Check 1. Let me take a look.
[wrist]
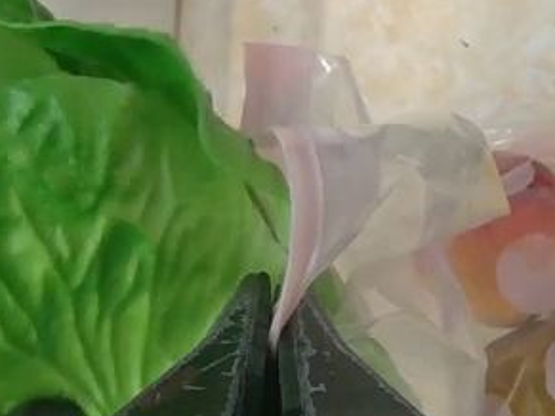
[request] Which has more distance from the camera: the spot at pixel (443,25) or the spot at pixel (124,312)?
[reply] The spot at pixel (443,25), it's more distant.
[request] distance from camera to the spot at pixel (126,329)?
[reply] That's 14.2 centimetres.
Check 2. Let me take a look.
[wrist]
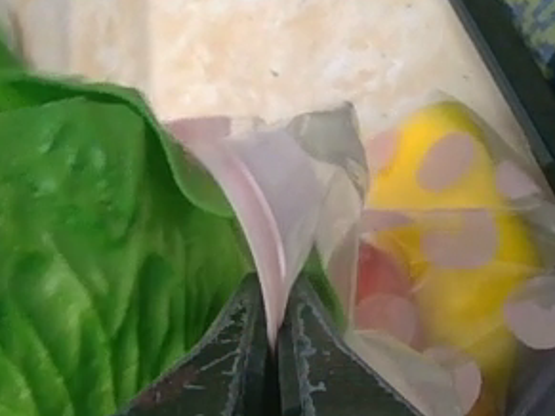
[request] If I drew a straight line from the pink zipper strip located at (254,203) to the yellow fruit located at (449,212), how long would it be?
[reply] ~15.8 centimetres
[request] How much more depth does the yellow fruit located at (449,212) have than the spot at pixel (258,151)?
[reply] About 13.2 centimetres further away.
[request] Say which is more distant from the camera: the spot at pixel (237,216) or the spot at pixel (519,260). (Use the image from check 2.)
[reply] The spot at pixel (519,260).
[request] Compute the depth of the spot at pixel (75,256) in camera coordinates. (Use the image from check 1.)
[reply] Approximately 14.1 centimetres.
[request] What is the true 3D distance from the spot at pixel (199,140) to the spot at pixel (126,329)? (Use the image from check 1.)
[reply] Around 3.7 centimetres, point to point.
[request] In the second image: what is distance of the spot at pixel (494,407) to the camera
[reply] I'd estimate 25.5 centimetres.
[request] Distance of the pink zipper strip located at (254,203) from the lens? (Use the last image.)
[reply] Estimated at 15.1 centimetres.
